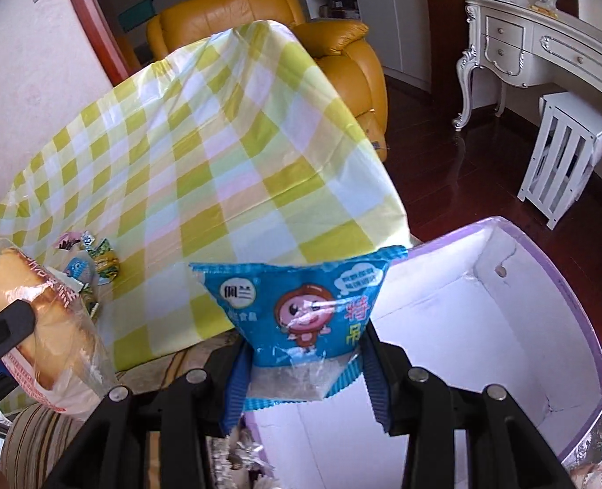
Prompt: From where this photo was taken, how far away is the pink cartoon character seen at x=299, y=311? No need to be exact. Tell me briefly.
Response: The z-distance from the camera to the pink cartoon character seen at x=299, y=311 is 0.09 m.

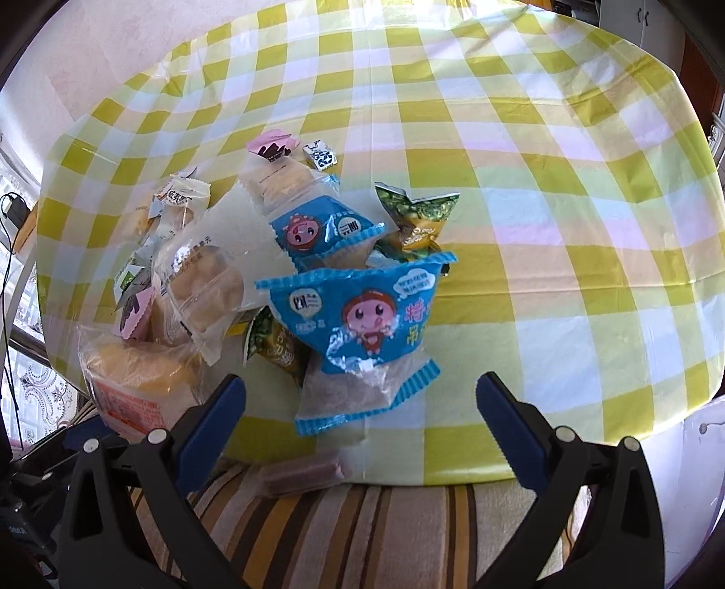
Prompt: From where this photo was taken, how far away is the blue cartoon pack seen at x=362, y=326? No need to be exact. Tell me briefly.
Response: The z-distance from the camera to the blue cartoon pack seen at x=362, y=326 is 0.10 m.

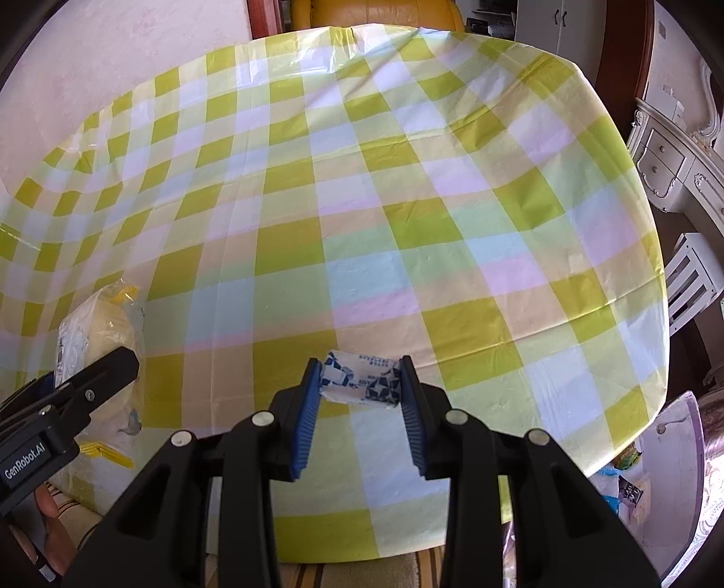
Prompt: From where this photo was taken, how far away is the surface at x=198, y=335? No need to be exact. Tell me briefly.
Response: The z-distance from the camera to the surface at x=198, y=335 is 0.18 m.

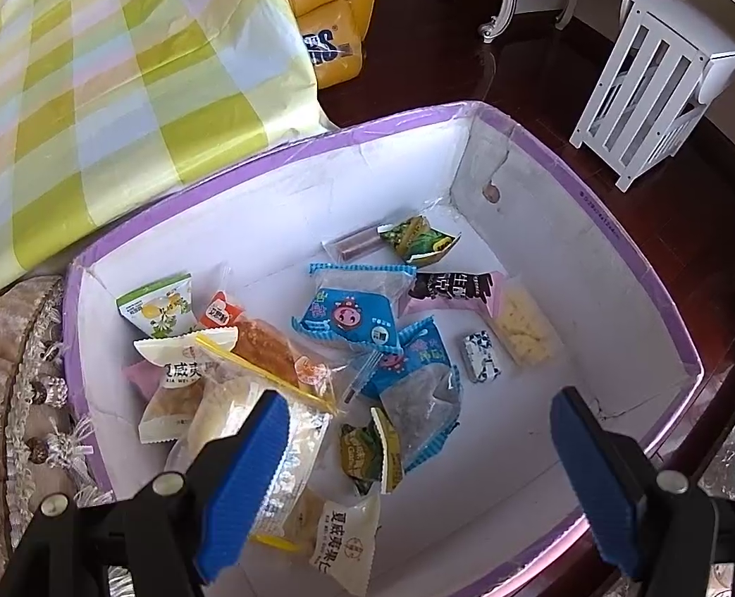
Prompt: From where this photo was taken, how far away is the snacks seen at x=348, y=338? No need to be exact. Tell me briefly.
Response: The z-distance from the camera to the snacks seen at x=348, y=338 is 0.28 m.

